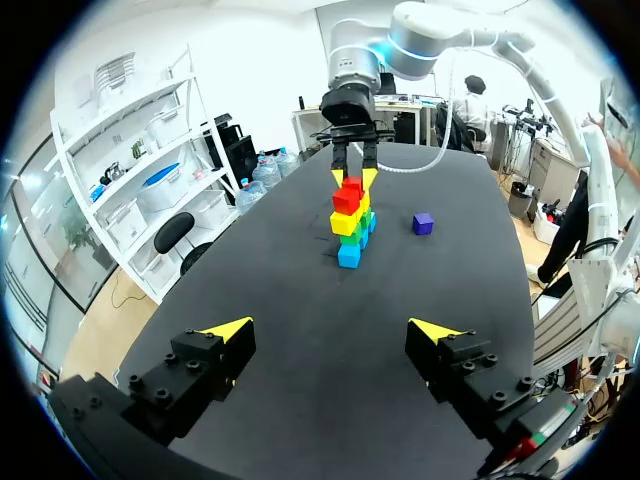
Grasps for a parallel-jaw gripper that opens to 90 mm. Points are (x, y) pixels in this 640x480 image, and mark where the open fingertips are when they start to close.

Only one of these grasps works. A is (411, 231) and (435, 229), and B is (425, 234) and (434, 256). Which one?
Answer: A

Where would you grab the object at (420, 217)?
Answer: [[409, 229], [433, 225]]

